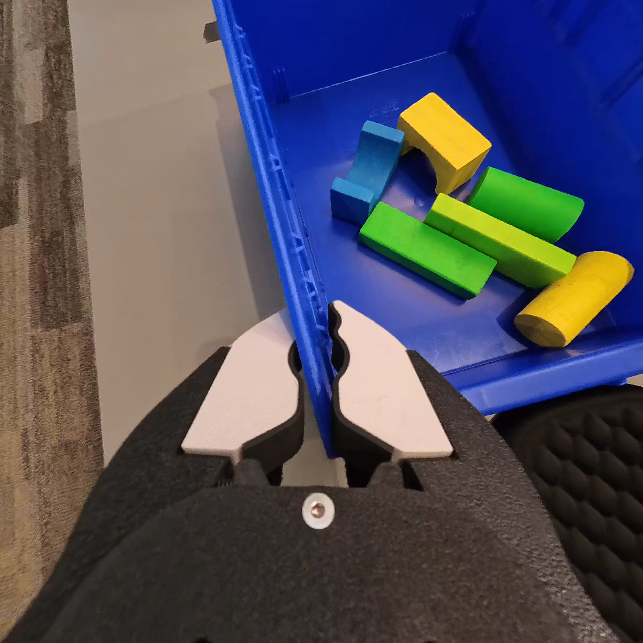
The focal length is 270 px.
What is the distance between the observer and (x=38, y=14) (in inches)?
53.94

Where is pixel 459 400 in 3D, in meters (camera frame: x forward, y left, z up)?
(0.077, -0.039, -0.022)

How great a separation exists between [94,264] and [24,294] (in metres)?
1.28

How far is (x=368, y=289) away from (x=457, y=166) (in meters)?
0.10

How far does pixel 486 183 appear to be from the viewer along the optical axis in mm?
175

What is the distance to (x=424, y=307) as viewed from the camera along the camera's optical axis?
192mm

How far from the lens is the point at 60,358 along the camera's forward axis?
98.3 centimetres

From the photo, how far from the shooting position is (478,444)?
6.5 centimetres

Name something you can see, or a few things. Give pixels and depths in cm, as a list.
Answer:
- pale beige tabletop [167, 195]: 22.9 cm

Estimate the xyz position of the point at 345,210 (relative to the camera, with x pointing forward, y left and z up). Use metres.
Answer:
(0.198, -0.018, 0.081)

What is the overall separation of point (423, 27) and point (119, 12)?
305 millimetres

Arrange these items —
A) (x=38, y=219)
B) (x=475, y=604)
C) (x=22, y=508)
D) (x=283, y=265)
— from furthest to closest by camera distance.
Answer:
(x=38, y=219) > (x=22, y=508) > (x=283, y=265) > (x=475, y=604)

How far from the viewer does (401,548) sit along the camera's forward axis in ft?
0.15

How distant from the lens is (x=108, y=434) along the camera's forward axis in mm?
193

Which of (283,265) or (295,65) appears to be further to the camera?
(295,65)

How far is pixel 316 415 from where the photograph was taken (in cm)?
9.9

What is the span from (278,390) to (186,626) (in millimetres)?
47
